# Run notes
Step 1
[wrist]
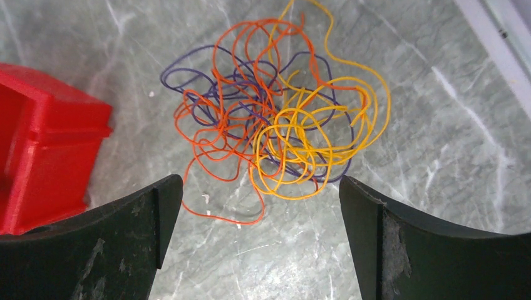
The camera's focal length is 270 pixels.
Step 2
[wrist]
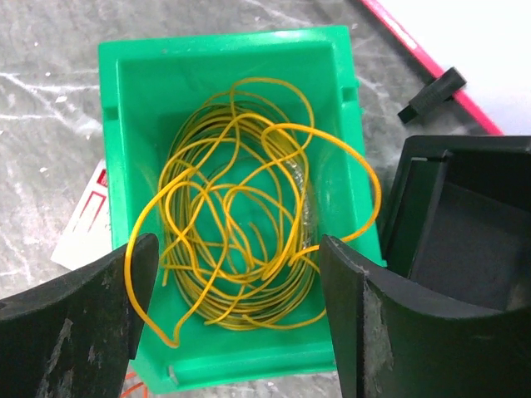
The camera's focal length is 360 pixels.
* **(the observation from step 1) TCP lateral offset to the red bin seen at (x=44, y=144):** Left by 16.9 cm.
